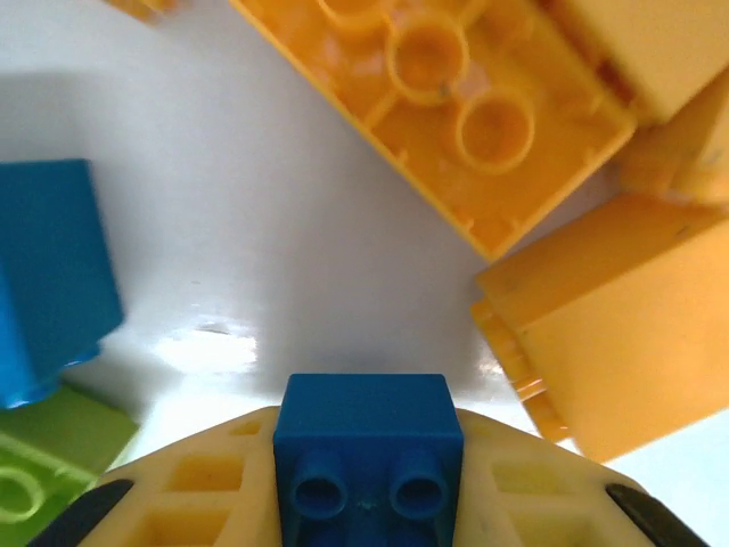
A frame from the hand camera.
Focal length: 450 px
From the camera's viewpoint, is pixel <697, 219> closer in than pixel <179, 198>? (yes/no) yes
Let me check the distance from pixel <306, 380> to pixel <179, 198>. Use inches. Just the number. 1.9
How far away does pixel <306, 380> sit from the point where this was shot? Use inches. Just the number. 3.6
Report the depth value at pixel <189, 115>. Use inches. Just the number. 3.7
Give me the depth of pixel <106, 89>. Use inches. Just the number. 3.6
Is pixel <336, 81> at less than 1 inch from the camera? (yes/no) no
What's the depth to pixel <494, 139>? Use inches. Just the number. 2.9
